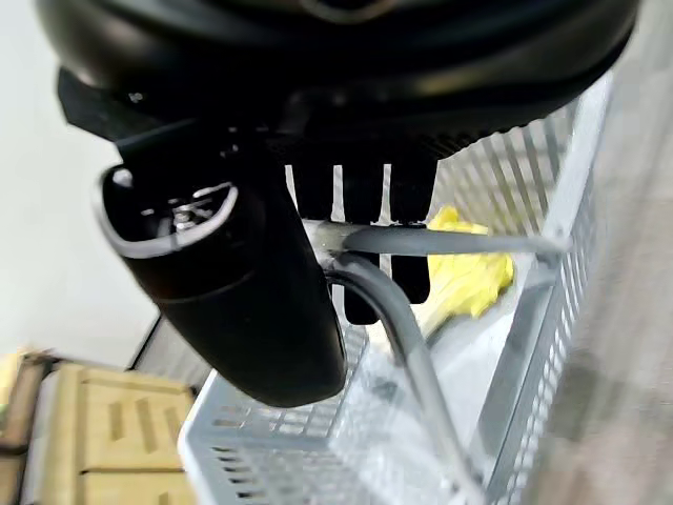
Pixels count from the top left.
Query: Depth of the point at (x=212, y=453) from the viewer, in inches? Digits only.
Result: 11.4
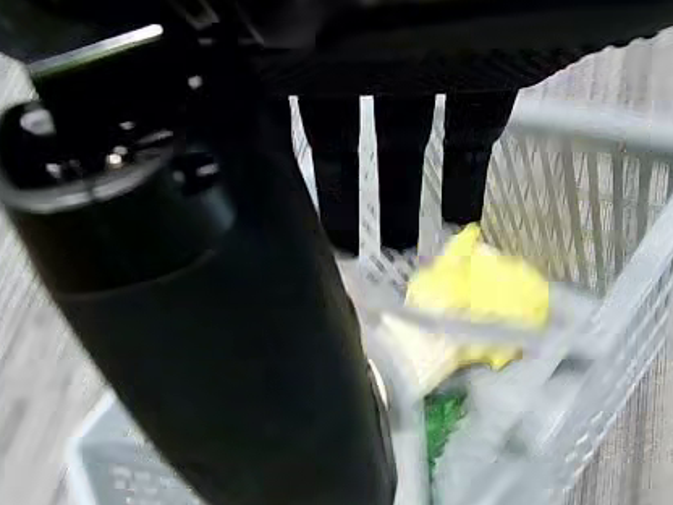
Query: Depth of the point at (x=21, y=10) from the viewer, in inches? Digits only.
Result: 2.0
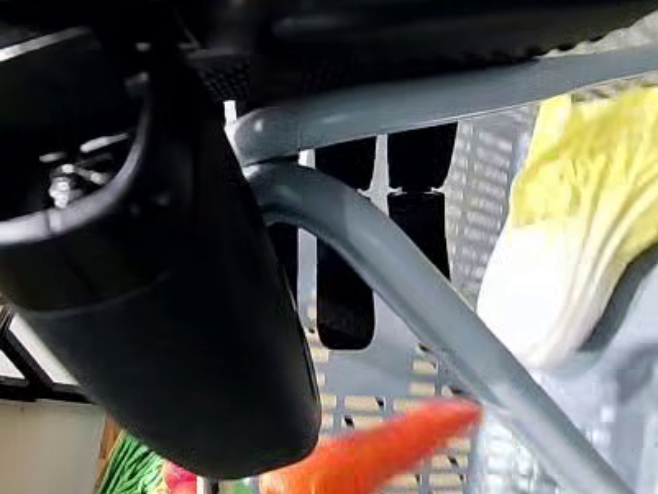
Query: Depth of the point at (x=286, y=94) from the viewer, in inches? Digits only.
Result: 2.9
